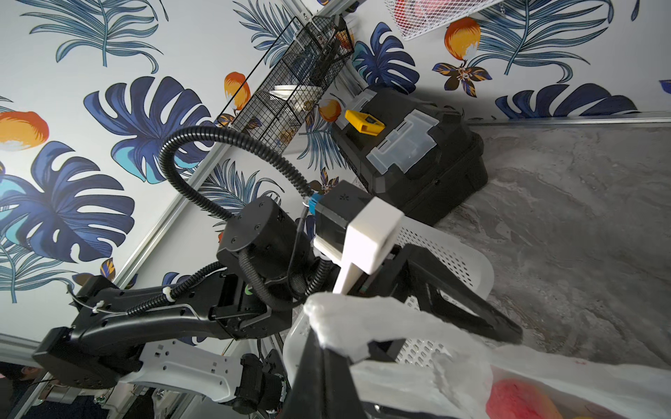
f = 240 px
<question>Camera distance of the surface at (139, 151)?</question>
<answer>Around 58.1 centimeters.</answer>
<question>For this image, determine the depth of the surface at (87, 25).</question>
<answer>Somewhere near 50.0 centimeters.</answer>
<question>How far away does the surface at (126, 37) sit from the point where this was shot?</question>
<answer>It's about 53.0 centimeters away.</answer>
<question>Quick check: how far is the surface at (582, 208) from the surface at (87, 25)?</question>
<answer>Roughly 98.7 centimeters.</answer>
